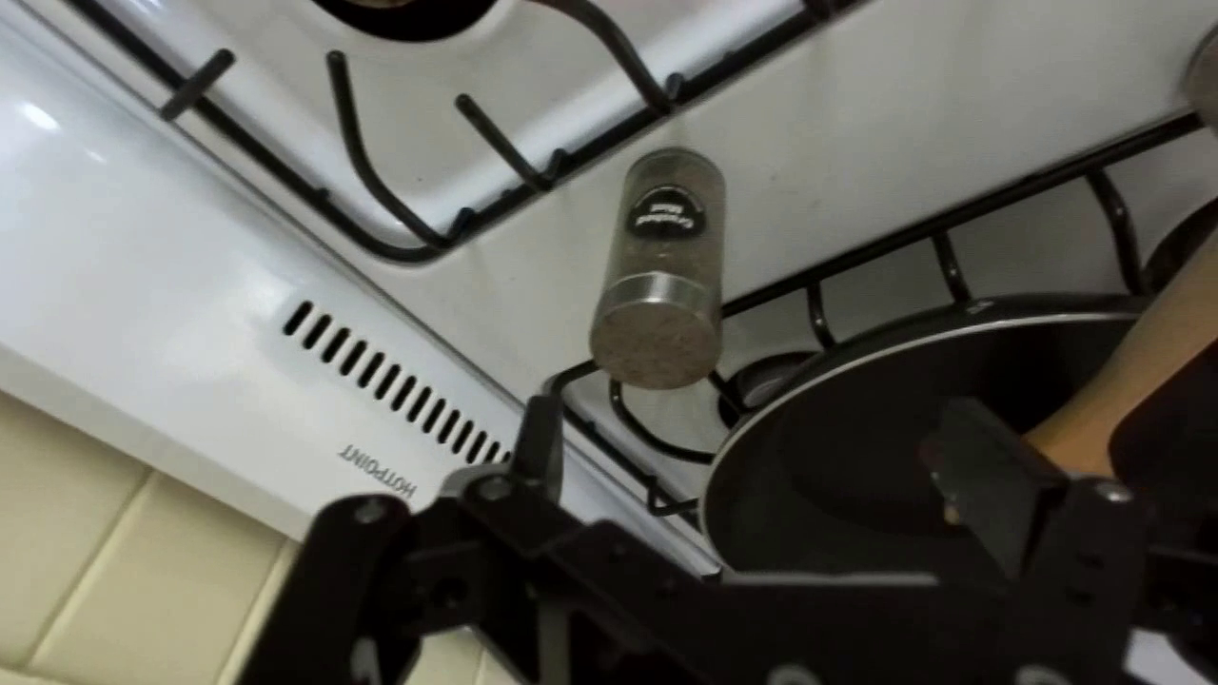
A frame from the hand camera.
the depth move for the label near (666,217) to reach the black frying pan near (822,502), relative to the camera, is farther
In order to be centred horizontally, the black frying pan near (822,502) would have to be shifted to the left.
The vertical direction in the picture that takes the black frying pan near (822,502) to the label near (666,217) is up.
